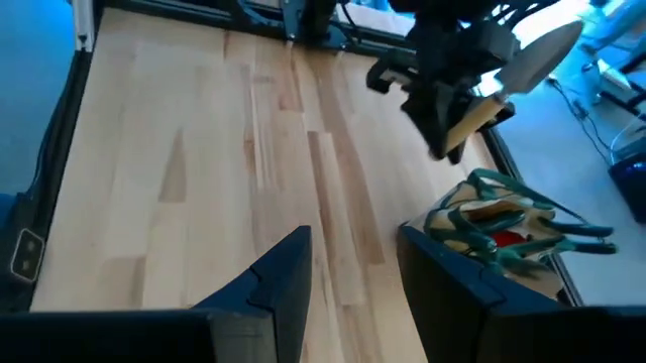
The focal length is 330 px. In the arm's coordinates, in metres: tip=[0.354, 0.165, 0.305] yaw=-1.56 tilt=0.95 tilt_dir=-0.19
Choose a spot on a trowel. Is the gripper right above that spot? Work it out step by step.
Trowel: pixel (505, 81)
Spot straight below the gripper: (260, 343)
Error right in the picture ≈ 0.198 m
Error up in the picture ≈ 0.228 m
Picture right, in the arm's axes = (cos(yaw), sin(yaw)) = (cos(-1.56), sin(-1.56)) = (0.011, -1.000)
Picture up, in the arm's axes = (-sin(yaw), cos(yaw)) = (1.000, 0.011)
Move = error right · picture right + error up · picture up = 0.198 · (0.011, -1.000) + 0.228 · (1.000, 0.011) = (0.230, -0.195) m
New position = tip + move = (0.354, 0.165) + (0.230, -0.195) = (0.584, -0.030) m
Length of the move = √(0.230² + (-0.195)²) = 0.302 m
Lined up (within 0.02 m)? 0.302 ≥ 0.02, so no
